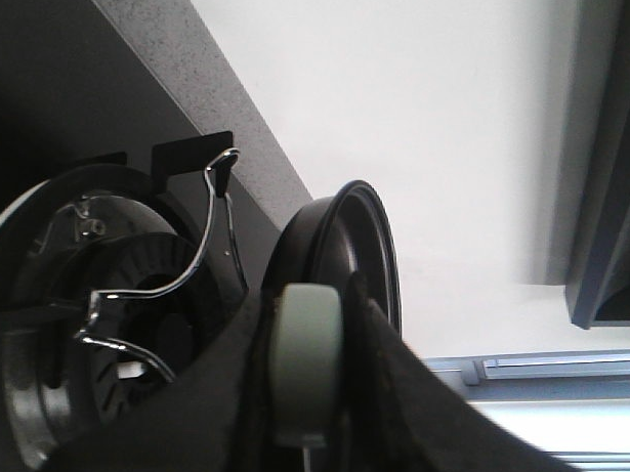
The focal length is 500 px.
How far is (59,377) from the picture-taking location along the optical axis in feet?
0.64

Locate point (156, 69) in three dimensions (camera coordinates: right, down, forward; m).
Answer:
(-0.104, -0.109, 0.326)

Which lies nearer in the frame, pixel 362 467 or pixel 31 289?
pixel 362 467

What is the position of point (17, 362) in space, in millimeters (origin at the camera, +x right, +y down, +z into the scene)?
(-109, 46, 187)

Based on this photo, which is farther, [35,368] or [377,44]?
[377,44]

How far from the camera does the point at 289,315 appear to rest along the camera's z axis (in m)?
0.11

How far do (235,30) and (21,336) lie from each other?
0.975ft

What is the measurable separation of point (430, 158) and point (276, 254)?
14.80 inches

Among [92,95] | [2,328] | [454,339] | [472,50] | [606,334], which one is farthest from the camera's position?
[454,339]

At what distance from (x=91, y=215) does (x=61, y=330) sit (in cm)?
6.2

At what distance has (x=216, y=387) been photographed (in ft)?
0.25

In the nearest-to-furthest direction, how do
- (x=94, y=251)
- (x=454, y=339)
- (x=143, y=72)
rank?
(x=94, y=251) → (x=143, y=72) → (x=454, y=339)

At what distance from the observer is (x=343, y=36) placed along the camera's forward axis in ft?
1.31

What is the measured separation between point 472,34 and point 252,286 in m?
0.27

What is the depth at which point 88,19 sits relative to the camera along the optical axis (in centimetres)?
26.6

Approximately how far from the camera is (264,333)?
103 mm

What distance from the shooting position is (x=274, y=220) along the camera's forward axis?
1.608ft

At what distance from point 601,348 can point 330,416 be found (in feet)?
3.59

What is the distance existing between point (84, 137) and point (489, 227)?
52.5 centimetres

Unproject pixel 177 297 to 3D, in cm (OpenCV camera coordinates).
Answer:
(-7.0, 3.1, 25.7)

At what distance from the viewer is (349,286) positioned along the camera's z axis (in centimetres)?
12.9

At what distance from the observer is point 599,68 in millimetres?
406

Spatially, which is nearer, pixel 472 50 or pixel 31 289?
pixel 31 289
